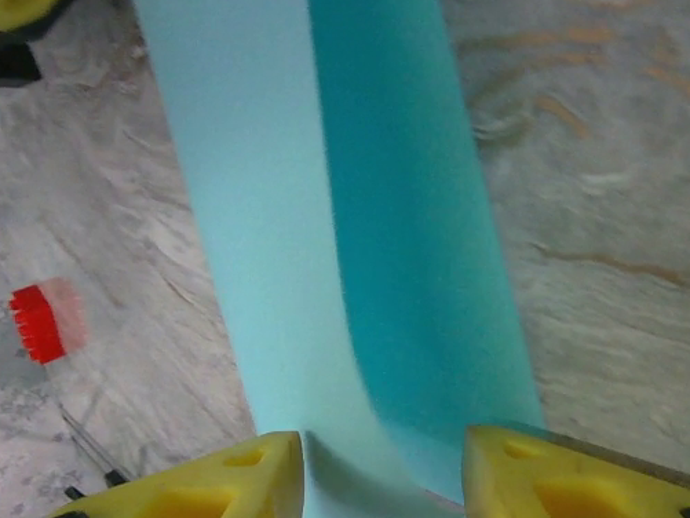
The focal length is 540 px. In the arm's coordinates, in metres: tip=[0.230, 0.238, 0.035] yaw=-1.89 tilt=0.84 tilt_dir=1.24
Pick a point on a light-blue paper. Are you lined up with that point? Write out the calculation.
Light-blue paper: at (303, 64)
Spot straight below the gripper: (435, 416)
Gap right in the image: about -0.035 m
Gap up in the image: about 0.061 m
Image right, in the arm's axes = (cos(yaw), sin(yaw)) = (cos(-1.89), sin(-1.89)) = (-0.314, -0.949)
Image up, in the arm's axes = (-sin(yaw), cos(yaw)) = (0.949, -0.314)
Move = gap right * image right + gap up * image up = -0.035 * (-0.314, -0.949) + 0.061 * (0.949, -0.314) = (0.069, 0.014) m
New position = tip + move = (0.230, 0.238) + (0.069, 0.014) = (0.299, 0.252) m
Length of the move = sqrt(0.069^2 + 0.014^2) = 0.070 m
Lined up (within 0.02 m)? 0.070 >= 0.02, so no
